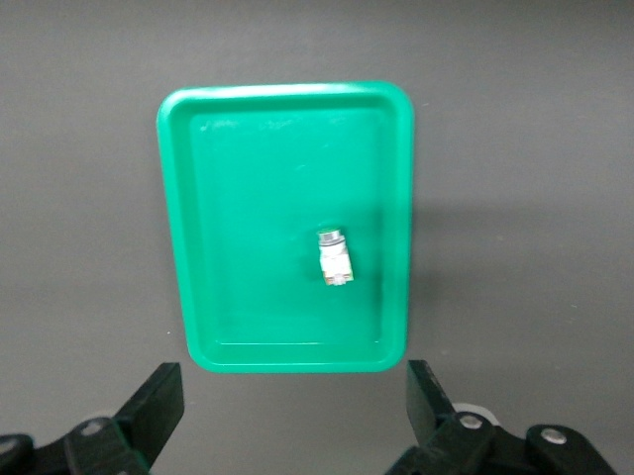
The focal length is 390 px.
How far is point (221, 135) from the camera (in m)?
0.424
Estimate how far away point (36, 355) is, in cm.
51.4
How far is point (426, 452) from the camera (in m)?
0.087
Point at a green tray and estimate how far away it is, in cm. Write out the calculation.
Pixel: (269, 165)
Opposite edges: (285, 85), (285, 371)
Span in pixels = 371 - 85 = 286 px
Actual span ~ 33.2 cm
Distance = focal length * actual span / span in pixels = 390 * 33.2 / 286 = 45.3 cm
